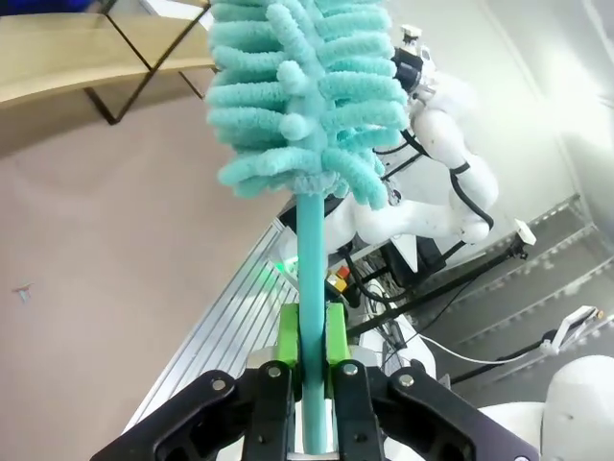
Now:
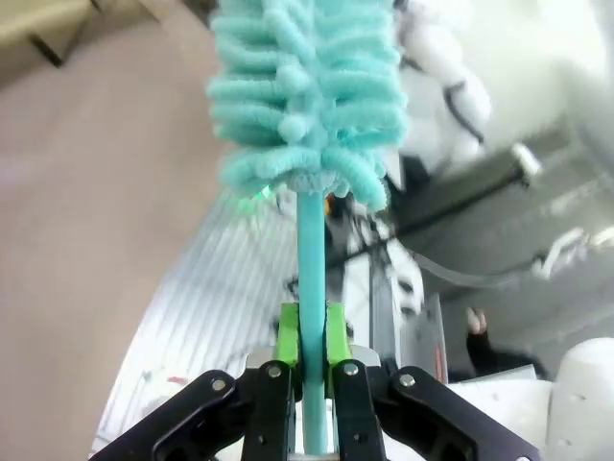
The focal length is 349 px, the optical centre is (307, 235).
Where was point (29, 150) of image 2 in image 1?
[80, 193]
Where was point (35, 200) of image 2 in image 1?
[82, 237]
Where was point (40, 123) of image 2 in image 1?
[92, 172]
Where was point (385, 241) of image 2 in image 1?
[397, 315]
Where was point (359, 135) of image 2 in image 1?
moved
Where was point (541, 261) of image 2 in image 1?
[550, 339]
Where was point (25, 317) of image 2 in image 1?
[61, 336]
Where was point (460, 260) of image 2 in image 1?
[473, 345]
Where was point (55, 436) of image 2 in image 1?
[71, 446]
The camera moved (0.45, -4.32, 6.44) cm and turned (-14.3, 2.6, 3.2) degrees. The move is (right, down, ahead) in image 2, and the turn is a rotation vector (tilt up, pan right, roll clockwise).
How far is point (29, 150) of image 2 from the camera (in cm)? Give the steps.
In image 1: (80, 193)
Lens distortion: too large to triangulate
Estimated depth ≈ 41.0 cm
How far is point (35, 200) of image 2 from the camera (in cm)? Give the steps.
In image 1: (82, 237)
Lens distortion: too large to triangulate
Estimated depth ≈ 40.0 cm
